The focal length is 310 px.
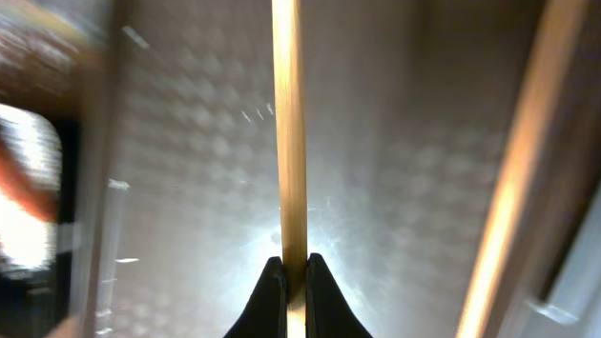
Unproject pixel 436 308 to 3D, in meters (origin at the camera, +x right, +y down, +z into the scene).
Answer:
(0.086, 0.089, 0.197)

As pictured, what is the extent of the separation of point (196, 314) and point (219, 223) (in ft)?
0.263

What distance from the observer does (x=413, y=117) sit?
0.183m

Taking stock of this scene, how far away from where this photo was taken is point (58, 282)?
23.2 cm

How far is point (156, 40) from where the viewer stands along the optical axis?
21.3 cm

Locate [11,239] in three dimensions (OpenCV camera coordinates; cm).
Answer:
(-25.4, 6.2, 26.8)

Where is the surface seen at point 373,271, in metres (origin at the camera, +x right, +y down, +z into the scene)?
(0.048, 0.067, 0.203)

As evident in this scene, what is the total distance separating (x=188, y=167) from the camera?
8.73 inches

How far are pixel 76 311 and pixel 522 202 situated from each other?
33.4cm

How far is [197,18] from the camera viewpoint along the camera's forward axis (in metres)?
0.204

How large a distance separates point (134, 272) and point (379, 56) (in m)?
0.243

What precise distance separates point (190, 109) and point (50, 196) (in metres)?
0.151

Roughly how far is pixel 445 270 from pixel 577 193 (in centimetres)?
8.0

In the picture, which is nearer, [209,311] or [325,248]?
[325,248]

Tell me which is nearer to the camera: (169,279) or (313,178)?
(313,178)

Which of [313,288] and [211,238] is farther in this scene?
[211,238]

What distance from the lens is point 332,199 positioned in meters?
0.202

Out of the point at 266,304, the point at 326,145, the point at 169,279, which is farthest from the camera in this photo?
the point at 169,279

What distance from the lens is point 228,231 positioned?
0.222m

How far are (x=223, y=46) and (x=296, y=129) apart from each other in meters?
0.152

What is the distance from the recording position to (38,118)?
24.5 centimetres

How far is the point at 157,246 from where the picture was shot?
238 millimetres

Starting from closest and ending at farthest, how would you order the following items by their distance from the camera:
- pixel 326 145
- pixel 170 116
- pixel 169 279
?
1. pixel 326 145
2. pixel 170 116
3. pixel 169 279
